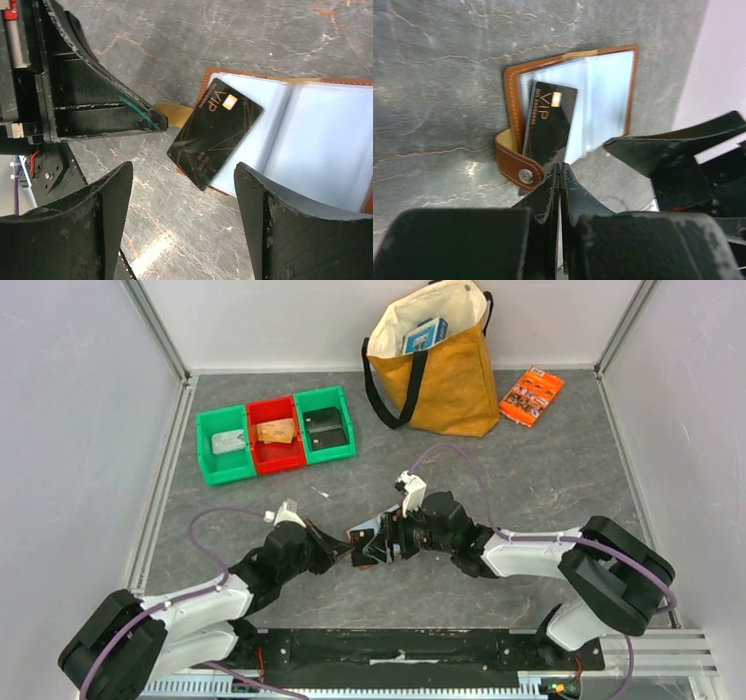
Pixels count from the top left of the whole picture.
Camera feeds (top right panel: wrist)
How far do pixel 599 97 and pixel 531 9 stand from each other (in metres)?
0.102

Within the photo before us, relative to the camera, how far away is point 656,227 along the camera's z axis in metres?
0.032

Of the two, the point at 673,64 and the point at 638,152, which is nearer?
the point at 638,152

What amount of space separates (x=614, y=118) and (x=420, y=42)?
7.71 inches

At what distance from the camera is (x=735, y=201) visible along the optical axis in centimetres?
17.8

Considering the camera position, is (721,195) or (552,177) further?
(721,195)

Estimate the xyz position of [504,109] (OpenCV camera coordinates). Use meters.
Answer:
(-0.039, -0.021, 0.152)

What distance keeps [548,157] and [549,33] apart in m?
0.094

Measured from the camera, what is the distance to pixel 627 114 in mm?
275

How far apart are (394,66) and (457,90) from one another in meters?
0.030

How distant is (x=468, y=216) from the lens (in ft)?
0.109

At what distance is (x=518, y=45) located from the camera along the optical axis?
14.7cm

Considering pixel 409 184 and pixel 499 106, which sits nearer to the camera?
pixel 409 184

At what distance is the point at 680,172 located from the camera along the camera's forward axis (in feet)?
0.719

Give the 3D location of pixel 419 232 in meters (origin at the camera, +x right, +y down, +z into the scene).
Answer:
(-0.020, 0.013, 0.032)

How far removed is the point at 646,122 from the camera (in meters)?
0.446

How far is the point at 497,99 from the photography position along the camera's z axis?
146 mm

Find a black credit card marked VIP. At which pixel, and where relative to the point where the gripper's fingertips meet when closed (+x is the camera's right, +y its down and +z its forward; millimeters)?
(548, 125), offset (-9, -31, 23)
